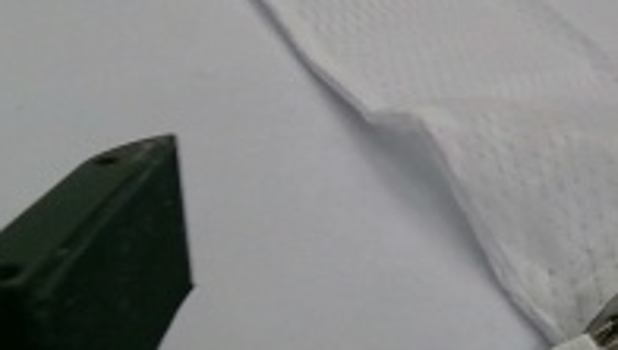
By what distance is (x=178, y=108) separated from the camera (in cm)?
23.2

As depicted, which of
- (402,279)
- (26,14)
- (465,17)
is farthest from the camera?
(465,17)

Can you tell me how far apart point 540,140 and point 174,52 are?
13.2cm

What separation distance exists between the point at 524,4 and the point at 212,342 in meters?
0.24

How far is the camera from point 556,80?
11.42 inches

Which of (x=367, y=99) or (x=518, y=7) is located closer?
(x=367, y=99)

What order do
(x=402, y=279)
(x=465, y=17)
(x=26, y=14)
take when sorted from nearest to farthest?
1. (x=402, y=279)
2. (x=26, y=14)
3. (x=465, y=17)

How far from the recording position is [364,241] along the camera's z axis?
20.6cm

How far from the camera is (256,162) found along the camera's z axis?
0.22 meters

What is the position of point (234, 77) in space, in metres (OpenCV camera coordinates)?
(-0.025, -0.035, 0.249)

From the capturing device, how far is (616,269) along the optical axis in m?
0.20

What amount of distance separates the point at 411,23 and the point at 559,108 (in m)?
0.07

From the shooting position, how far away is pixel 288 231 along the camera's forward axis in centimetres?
20.4

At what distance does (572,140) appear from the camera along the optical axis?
220 mm

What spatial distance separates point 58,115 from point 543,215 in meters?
0.15

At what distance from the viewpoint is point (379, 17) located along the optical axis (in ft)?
0.97

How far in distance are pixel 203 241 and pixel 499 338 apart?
0.09 m

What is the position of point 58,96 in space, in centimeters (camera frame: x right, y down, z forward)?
(-7.7, -2.5, 22.6)

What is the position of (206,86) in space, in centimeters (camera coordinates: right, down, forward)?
(-3.4, -3.1, 24.3)

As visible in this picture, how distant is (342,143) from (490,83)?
8.2cm

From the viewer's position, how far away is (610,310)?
0.608ft

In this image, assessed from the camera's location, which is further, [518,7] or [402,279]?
[518,7]

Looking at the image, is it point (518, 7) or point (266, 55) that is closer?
point (266, 55)
